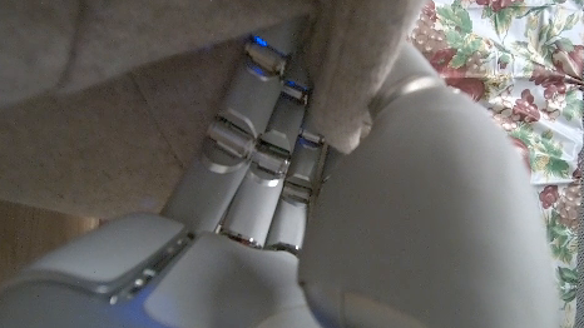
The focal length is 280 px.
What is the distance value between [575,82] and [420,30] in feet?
1.075

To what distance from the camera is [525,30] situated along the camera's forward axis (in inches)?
19.80

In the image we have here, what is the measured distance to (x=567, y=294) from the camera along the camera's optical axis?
0.462 m

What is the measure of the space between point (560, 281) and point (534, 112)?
307 mm

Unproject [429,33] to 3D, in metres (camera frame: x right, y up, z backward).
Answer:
(0.246, 0.214, -0.480)

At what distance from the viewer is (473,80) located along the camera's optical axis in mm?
491

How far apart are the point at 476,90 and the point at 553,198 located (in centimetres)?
24.3

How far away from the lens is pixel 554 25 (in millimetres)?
490

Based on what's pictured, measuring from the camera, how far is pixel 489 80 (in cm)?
48.5

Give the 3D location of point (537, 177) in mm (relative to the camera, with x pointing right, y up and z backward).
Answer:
(458, -22, -467)

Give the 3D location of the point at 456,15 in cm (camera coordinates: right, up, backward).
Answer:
(31.3, 25.8, -50.5)

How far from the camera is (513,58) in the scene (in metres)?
0.475

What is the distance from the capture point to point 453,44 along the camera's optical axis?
0.480m

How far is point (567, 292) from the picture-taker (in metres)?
0.463

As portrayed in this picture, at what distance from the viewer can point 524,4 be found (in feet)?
1.628
